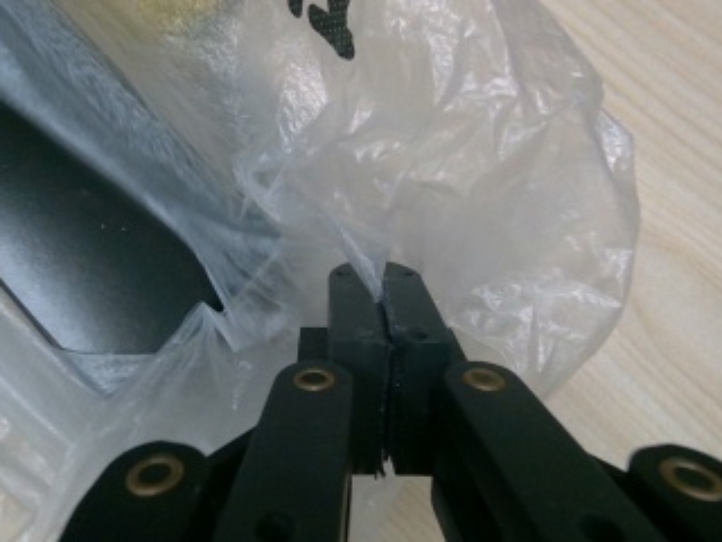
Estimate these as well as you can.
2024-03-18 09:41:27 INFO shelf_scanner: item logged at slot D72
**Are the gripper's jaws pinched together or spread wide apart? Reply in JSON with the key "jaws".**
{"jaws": "pinched together"}

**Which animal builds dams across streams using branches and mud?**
The beaver

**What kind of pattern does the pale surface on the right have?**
It has a light wood-grain pattern.

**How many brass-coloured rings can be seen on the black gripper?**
Four

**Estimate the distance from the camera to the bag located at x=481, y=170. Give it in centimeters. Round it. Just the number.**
16

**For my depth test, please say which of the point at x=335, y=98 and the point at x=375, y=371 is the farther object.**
point at x=335, y=98

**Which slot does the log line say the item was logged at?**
The item was logged at slot D72.

